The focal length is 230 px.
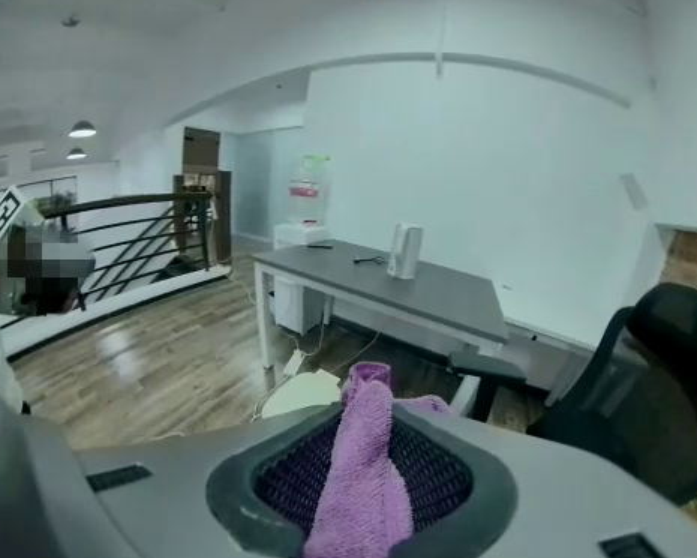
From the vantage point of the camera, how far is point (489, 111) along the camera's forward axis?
1.072 metres

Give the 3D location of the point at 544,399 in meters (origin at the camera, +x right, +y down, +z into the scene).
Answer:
(1.479, 0.896, 1.221)

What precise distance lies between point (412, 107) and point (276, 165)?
3.335 m

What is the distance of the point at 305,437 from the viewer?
7.4cm

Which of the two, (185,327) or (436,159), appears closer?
(436,159)

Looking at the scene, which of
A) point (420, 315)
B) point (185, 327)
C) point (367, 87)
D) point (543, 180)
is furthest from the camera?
point (185, 327)

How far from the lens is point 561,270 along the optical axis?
3.461 feet

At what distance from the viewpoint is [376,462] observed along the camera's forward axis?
0.083m

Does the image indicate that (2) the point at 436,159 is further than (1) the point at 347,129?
No

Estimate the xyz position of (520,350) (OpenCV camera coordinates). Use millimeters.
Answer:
(1196, 483, 1281)

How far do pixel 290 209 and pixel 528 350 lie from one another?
195.0 cm

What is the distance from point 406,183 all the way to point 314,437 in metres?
1.570

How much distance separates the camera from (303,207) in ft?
5.049

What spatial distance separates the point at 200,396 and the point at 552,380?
7.700ft

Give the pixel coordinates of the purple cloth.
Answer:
(357,510)

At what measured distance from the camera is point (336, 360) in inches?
61.33

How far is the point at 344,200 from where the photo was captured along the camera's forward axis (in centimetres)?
167.4

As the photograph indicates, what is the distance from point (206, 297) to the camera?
7.131ft
